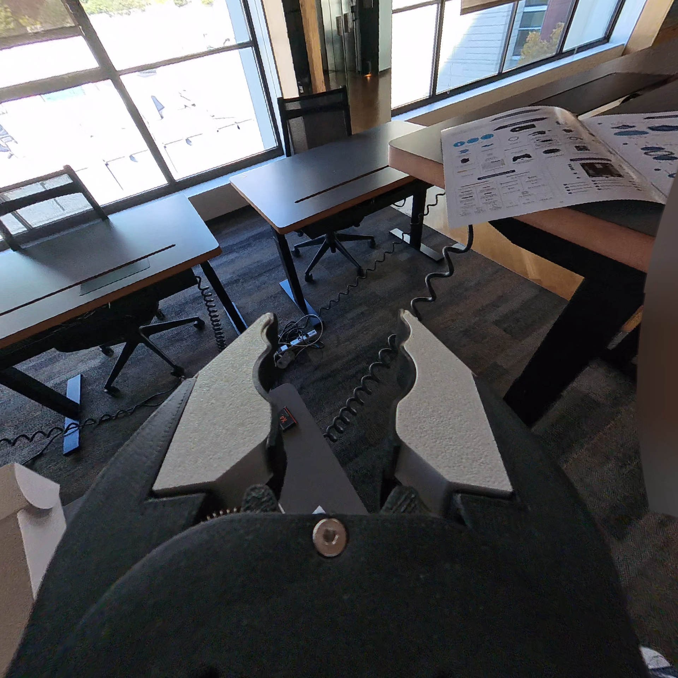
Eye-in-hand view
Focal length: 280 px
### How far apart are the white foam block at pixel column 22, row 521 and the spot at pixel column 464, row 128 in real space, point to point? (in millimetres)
The straight-line distance between the white foam block at pixel column 22, row 521 and the spot at pixel column 464, row 128 is 873 millimetres.

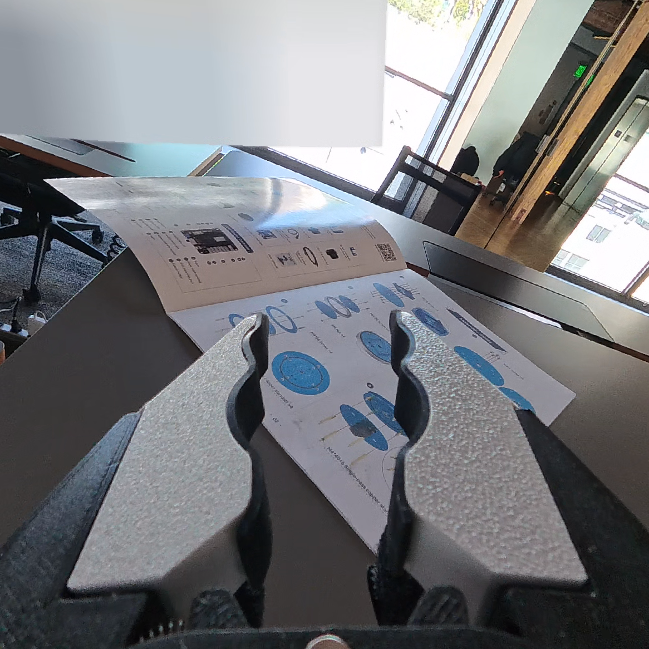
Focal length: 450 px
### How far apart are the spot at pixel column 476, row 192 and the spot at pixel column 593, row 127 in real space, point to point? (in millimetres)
The straight-line distance between the spot at pixel column 476, row 192 and the spot at pixel column 593, row 127 is 1196 millimetres.

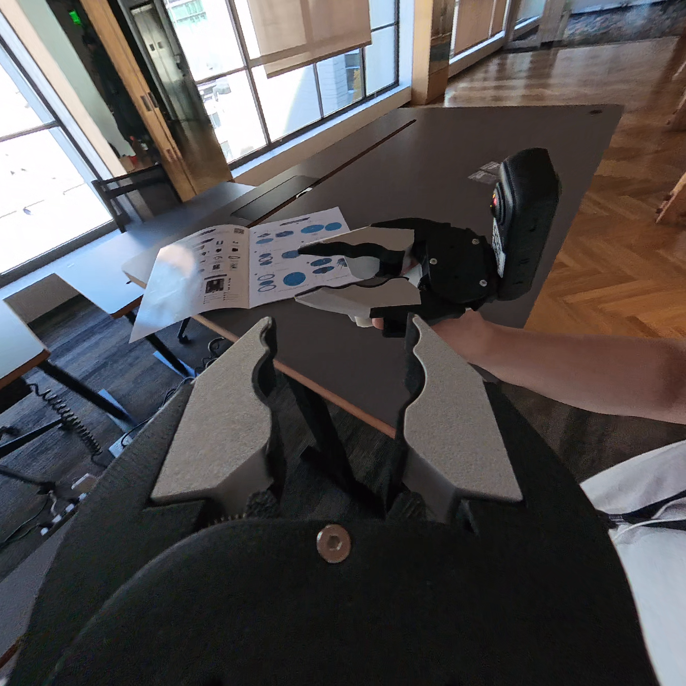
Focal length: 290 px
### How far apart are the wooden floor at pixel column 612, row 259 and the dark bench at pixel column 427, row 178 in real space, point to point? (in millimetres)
The straight-line distance between the wooden floor at pixel column 612, row 259 and the dark bench at pixel column 427, row 178 is 2277 millimetres.

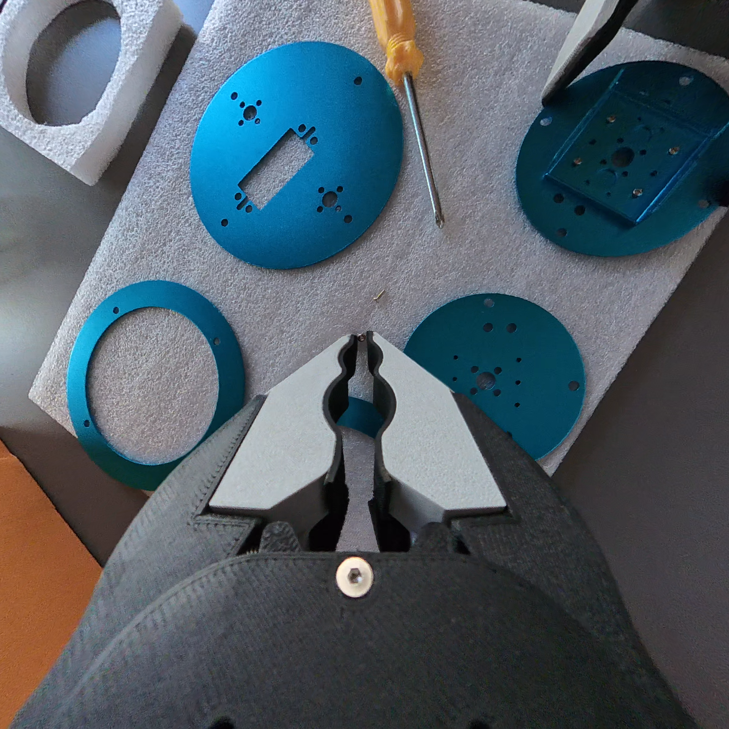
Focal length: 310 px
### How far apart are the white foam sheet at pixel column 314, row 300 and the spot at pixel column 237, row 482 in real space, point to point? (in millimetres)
The straight-line distance between the white foam sheet at pixel column 314, row 300 and the spot at pixel column 237, row 482 is 108 millimetres.

